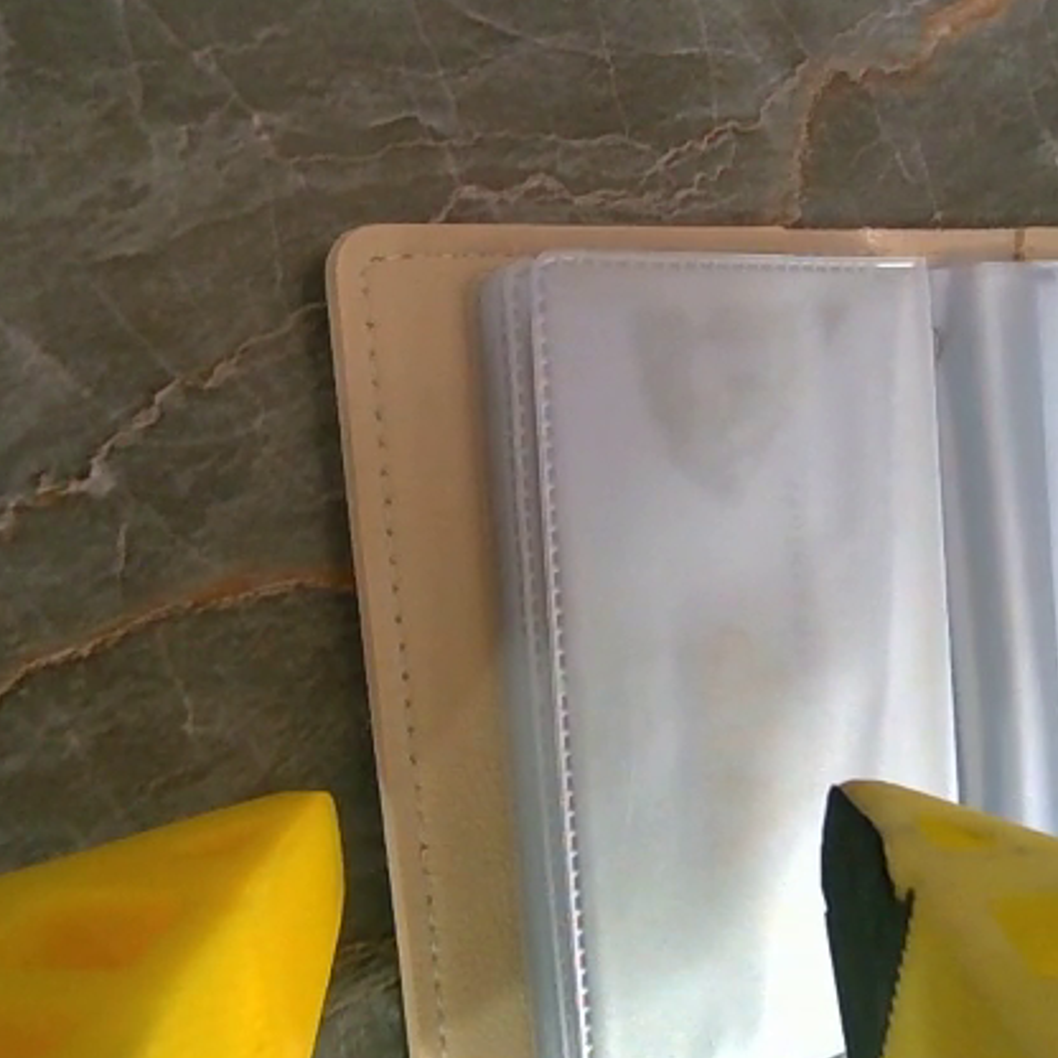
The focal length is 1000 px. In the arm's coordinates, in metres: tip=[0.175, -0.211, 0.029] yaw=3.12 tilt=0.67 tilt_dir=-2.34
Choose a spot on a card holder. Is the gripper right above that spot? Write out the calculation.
Card holder: pixel (787, 476)
Going straight down, the gripper lands at: (509, 794)
Offset right in the image ≈ 0.033 m
Offset up in the image ≈ 0.034 m
Image right, in the arm's axes = (cos(yaw), sin(yaw)) = (cos(3.12), sin(3.12)) = (-1.000, 0.022)
Image up, in the arm's axes = (-sin(yaw), cos(yaw)) = (-0.022, -1.000)
Move = offset right · image right + offset up · image up = 0.033 · (-1.000, 0.022) + 0.034 · (-0.022, -1.000) = (-0.034, -0.033) m
New position = tip + move = (0.175, -0.211) + (-0.034, -0.033) = (0.141, -0.244) m
Length of the move = √((-0.034)² + (-0.033)²) = 0.047 m
Lined up (within 0.02 m)? 0.047 ≥ 0.02, so no
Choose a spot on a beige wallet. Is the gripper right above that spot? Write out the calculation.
Beige wallet: pixel (403, 281)
Going straight down, the gripper lands at: (509, 794)
Offset right in the image ≈ -0.010 m
Offset up in the image ≈ 0.055 m
Image right, in the arm's axes = (cos(yaw), sin(yaw)) = (cos(3.12), sin(3.12)) = (-1.000, 0.022)
Image up, in the arm's axes = (-sin(yaw), cos(yaw)) = (-0.022, -1.000)
Move = offset right · image right + offset up · image up = -0.010 · (-1.000, 0.022) + 0.055 · (-0.022, -1.000) = (0.009, -0.055) m
New position = tip + move = (0.175, -0.211) + (0.009, -0.055) = (0.184, -0.266) m
Length of the move = √(0.009² + (-0.055)²) = 0.056 m
Lined up (within 0.02 m)? 0.056 ≥ 0.02, so no
